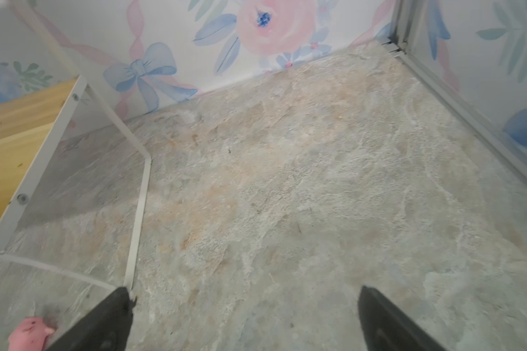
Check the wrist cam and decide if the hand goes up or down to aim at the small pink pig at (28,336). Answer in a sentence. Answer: In image space, the end effector points at the small pink pig at (28,336) after moving down.
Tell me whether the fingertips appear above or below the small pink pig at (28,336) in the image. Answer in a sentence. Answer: In the image, the fingertips are above the small pink pig at (28,336).
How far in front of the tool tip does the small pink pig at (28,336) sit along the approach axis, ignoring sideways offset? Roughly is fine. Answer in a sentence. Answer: The remaining forward travel before the fingers are even with the small pink pig at (28,336) is 92 mm.
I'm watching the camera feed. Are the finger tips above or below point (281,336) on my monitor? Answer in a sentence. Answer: The finger tips appear above point (281,336) in the image.
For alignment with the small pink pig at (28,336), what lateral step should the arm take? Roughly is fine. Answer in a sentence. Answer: The left/right displacement of the small pink pig at (28,336) relative to the tool tip is 245 mm to the left.
